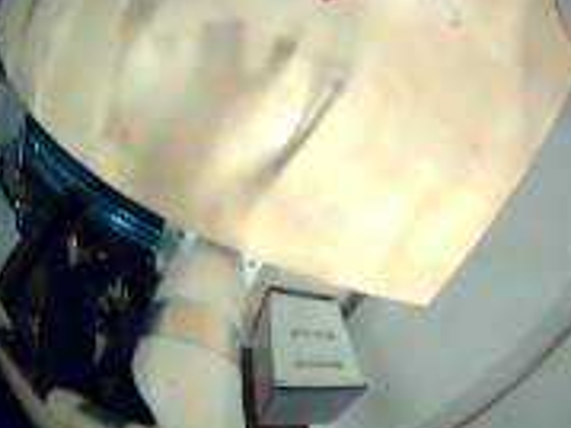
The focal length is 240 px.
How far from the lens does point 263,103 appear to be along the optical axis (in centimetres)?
21.7

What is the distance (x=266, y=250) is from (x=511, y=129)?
36.9 cm

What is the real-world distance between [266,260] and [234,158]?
12.6cm

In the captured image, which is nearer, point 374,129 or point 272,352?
point 374,129

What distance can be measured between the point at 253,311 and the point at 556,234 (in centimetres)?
144.2

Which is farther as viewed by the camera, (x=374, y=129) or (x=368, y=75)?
(x=374, y=129)

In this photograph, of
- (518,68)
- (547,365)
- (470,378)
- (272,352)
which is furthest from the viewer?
(272,352)

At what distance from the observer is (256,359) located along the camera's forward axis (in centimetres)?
120.8

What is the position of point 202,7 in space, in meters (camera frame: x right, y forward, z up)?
(-0.094, 0.176, 0.173)

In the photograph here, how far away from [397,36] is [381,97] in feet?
0.215

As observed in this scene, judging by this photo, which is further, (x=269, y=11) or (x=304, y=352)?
(x=304, y=352)

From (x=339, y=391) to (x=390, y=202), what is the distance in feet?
3.114

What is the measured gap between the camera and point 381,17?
0.555ft

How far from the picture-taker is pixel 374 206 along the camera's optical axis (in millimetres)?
268

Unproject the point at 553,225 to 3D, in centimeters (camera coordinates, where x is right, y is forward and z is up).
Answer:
(76.2, 40.9, -7.4)

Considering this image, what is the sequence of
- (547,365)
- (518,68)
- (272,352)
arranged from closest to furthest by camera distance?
(518,68), (547,365), (272,352)

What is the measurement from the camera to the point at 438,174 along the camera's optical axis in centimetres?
24.7

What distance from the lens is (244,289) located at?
0.985 feet

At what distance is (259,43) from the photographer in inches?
7.50

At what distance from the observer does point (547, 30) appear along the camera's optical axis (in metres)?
0.129

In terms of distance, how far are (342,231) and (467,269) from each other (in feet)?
2.344

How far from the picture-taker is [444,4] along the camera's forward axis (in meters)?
0.151

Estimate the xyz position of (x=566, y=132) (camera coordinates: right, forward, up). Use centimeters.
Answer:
(88.6, 37.8, 24.5)
